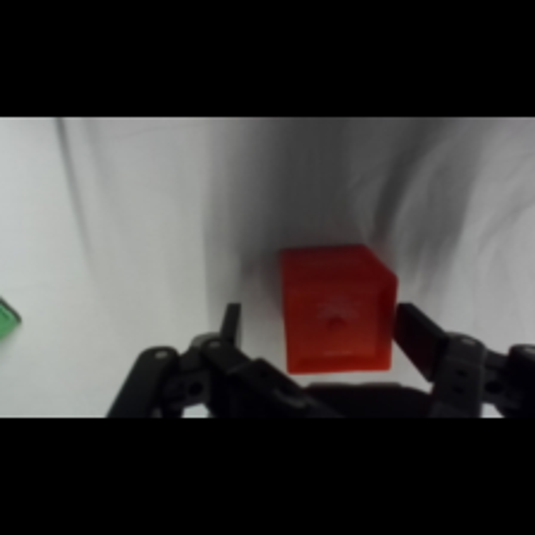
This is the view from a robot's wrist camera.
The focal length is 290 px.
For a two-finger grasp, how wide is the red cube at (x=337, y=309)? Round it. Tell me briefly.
roughly 6 cm
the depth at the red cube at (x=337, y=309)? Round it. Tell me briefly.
Its depth is about 15 cm.
